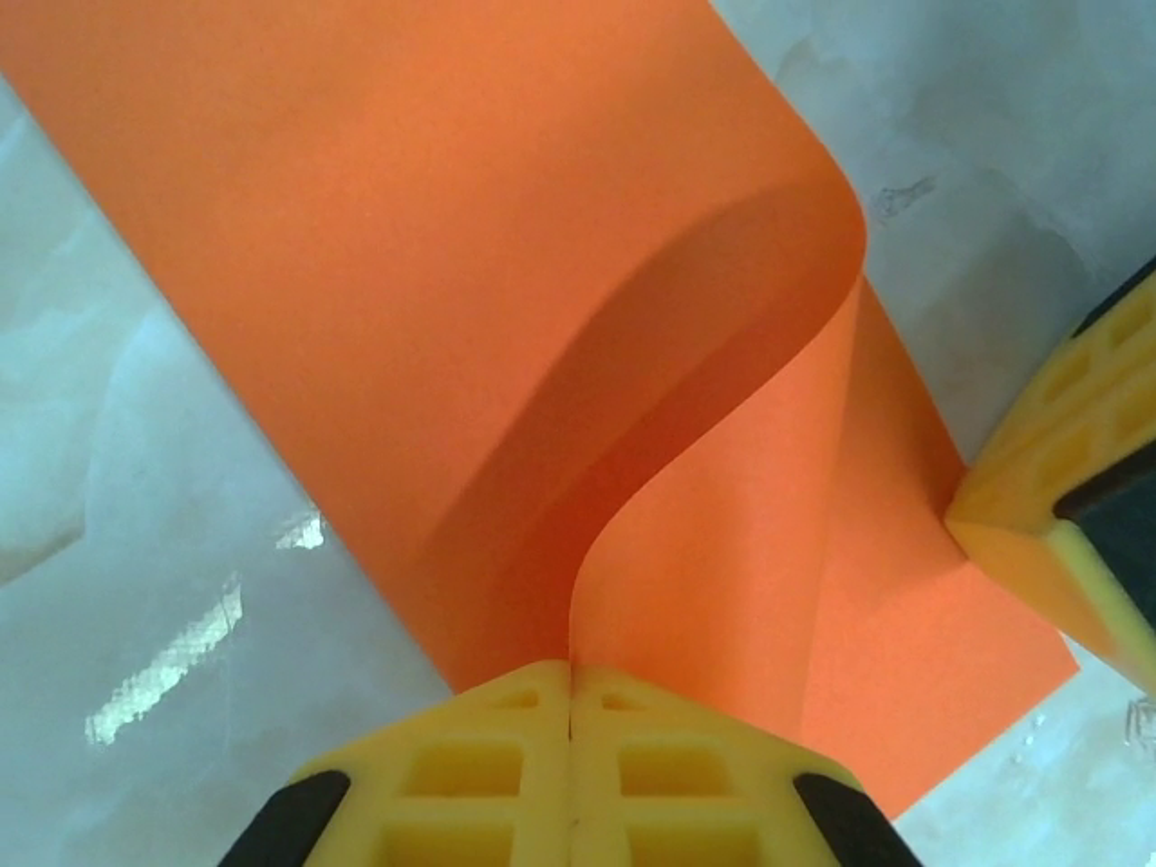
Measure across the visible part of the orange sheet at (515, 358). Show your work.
Real span ≈ 10.0 cm
Opposite edges: (318, 502), (815, 141)
Span in the image = √((815 − 318)² + (502 − 141)²) = 614 px
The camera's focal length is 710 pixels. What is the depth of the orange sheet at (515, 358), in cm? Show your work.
Depth = focal length × real span / span in the image = 710 × 10.0 / 614 = 11.6 cm
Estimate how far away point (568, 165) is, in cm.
11.1
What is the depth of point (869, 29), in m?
0.12
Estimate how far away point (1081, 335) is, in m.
0.12
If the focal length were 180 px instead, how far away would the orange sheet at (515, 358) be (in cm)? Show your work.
Depth = focal length × real span / span in the image = 180 × 10.0 / 614 = 2.9 cm
